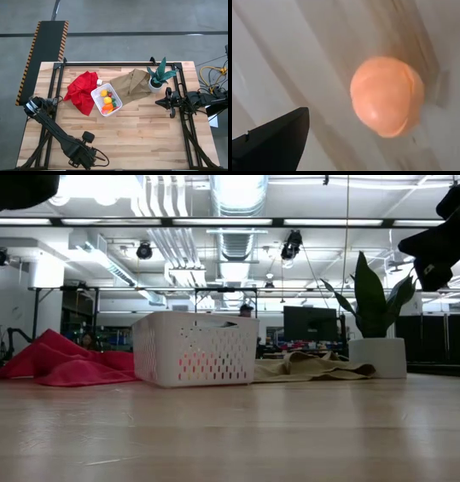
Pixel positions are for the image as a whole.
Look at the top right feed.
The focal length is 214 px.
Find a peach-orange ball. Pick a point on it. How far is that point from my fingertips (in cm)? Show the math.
Where the fingertips would meet: pixel (387, 116), depth ≈ 11.0 cm
Peach-orange ball: pixel (387, 96), depth ≈ 14.4 cm
Forward = object depth - fingertip depth = 14.4 - 11.0 = 3.4 cm
Right of the fingertips ≈ 0.3 cm
Down from the fingertips ≈ -0.8 cm
Total distance = sqrt(forward^2 + right^2 + down^2) = sqrt(3.4^2 + 0.3^2 + (-0.8)^2) = 3.5 cm
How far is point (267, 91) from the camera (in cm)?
19.1
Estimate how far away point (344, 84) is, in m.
0.19
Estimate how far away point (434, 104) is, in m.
0.19
